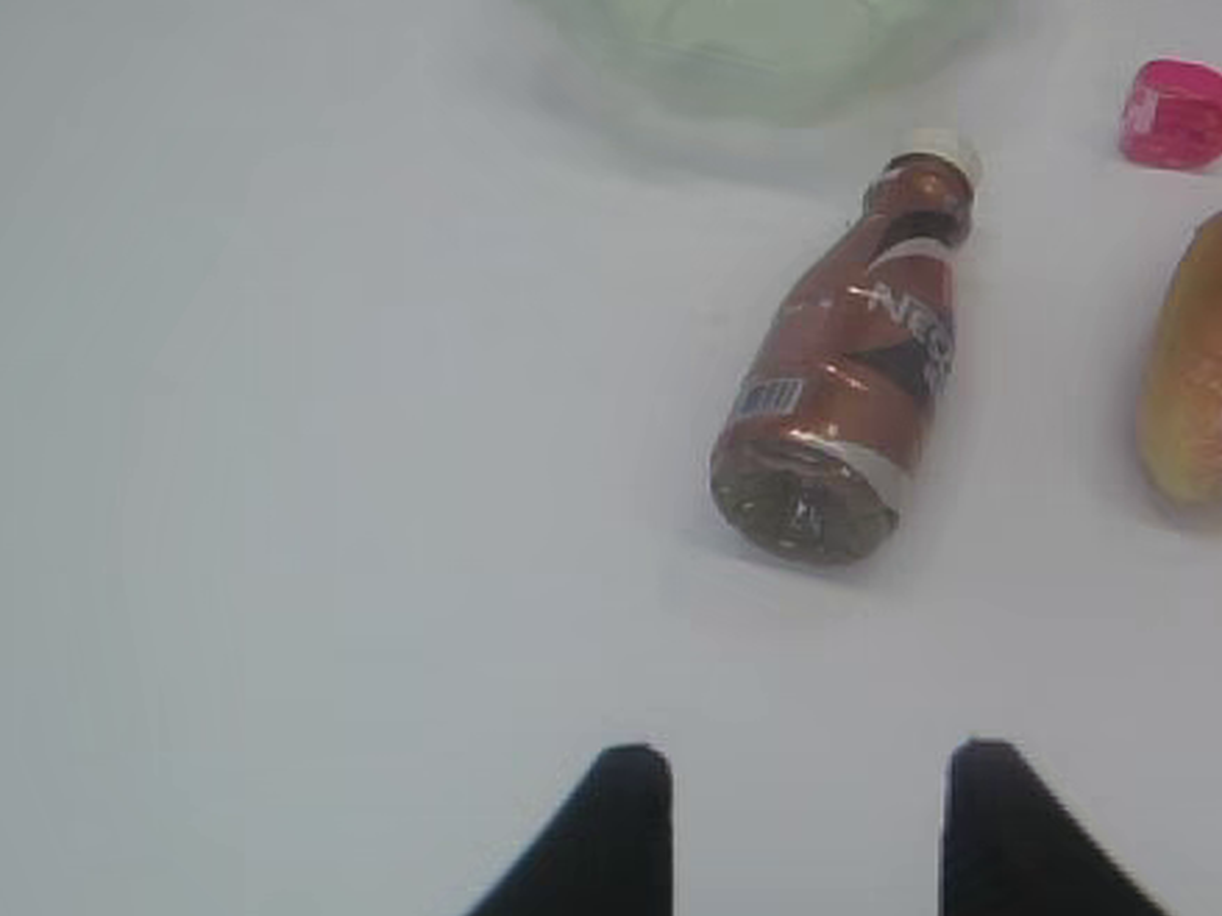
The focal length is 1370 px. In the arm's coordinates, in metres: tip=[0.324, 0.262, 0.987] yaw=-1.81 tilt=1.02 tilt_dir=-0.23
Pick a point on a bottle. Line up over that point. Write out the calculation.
Bottle: at (850, 380)
Spot straight below the gripper: below the image
Gap right in the image: about 0.012 m
Gap up in the image: about 0.213 m
Image right, in the arm's axes = (cos(yaw), sin(yaw)) = (cos(-1.81), sin(-1.81)) = (-0.237, -0.972)
Image up, in the arm's axes = (-sin(yaw), cos(yaw)) = (0.972, -0.237)
Move = gap right * image right + gap up * image up = 0.012 * (-0.237, -0.972) + 0.213 * (0.972, -0.237) = (0.204, -0.062) m
Goal = tip + move = (0.324, 0.262) + (0.204, -0.062) = (0.528, 0.200) m
Distance to move = sqrt(0.204^2 + (-0.062)^2) = 0.213 m
Lined up to begin with (within 0.02 m)? 0.213 >= 0.02, so no
